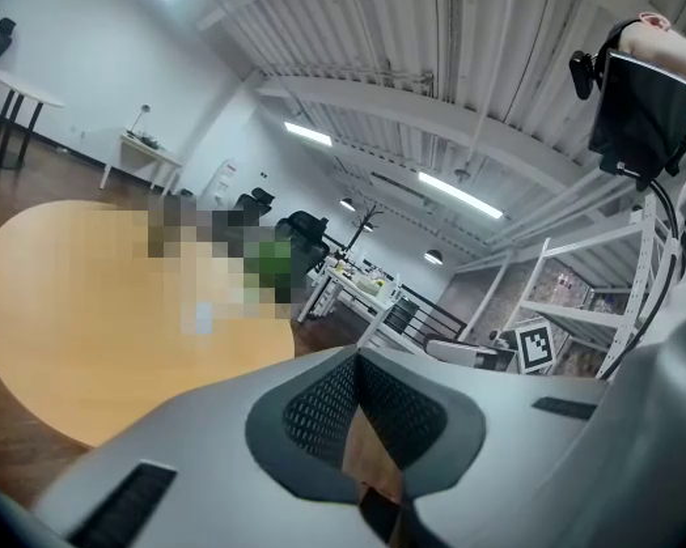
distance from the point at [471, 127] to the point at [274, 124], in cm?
Measured point to point, the point at [471, 127] and the point at [274, 124] are 432.9 centimeters apart.

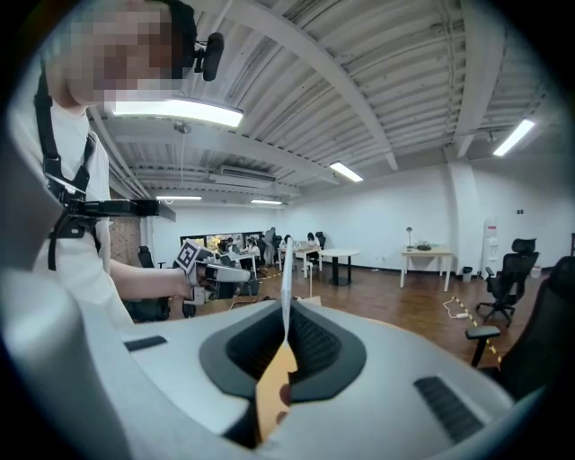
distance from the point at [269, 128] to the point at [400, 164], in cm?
Measured point to point, the point at [269, 128] and the point at [400, 164] are 329.4 centimeters apart.

